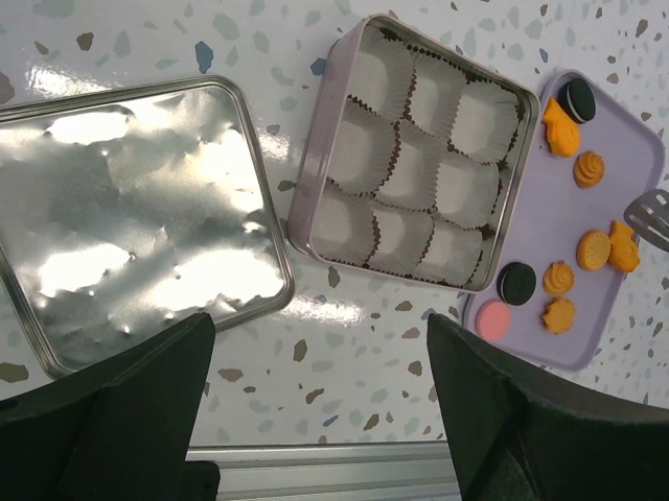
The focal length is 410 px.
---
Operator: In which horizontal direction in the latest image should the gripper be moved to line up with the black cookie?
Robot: Right.
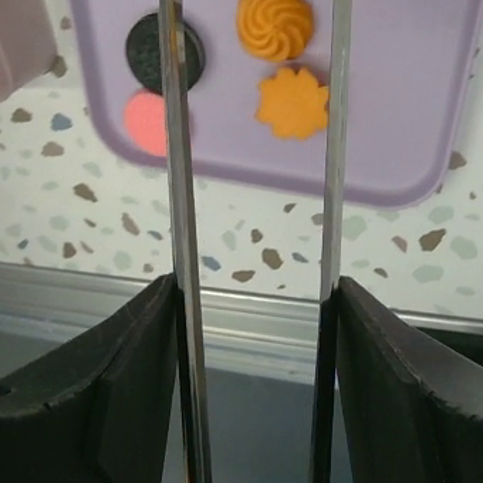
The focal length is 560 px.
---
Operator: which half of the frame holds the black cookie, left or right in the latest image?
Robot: Left.
